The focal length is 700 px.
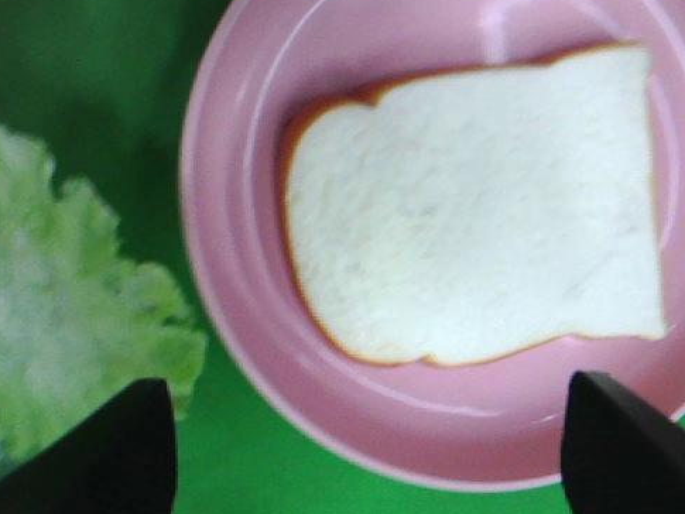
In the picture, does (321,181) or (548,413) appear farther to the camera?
(548,413)

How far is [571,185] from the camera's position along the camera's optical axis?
22.5 cm

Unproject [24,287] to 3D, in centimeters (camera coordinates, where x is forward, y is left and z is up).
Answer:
(18.1, 8.0, -0.8)

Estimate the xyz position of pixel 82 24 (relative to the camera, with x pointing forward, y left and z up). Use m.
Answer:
(0.217, 0.080, 0.071)

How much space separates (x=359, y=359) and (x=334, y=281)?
2.9 centimetres

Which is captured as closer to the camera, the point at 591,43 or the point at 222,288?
the point at 222,288

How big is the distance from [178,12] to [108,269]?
0.324 ft

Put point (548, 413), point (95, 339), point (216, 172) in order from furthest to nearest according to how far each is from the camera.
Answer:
point (548, 413) → point (216, 172) → point (95, 339)

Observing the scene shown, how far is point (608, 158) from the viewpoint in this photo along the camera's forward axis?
0.23 metres

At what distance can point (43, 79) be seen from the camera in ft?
0.71

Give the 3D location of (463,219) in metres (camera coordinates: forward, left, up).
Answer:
(0.225, -0.040, 0.012)

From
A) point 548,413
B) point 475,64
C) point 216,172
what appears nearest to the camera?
point 216,172

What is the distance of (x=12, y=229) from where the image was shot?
0.17m

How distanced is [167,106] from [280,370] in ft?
0.30

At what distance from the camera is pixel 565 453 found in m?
0.12

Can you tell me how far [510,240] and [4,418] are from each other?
6.51 inches

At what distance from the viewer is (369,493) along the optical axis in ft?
0.88

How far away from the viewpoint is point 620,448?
0.10m

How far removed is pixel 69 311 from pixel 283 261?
0.252 ft

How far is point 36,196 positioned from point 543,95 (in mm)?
151

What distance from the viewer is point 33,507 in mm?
80

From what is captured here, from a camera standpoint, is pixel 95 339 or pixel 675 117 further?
pixel 675 117

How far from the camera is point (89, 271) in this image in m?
0.17
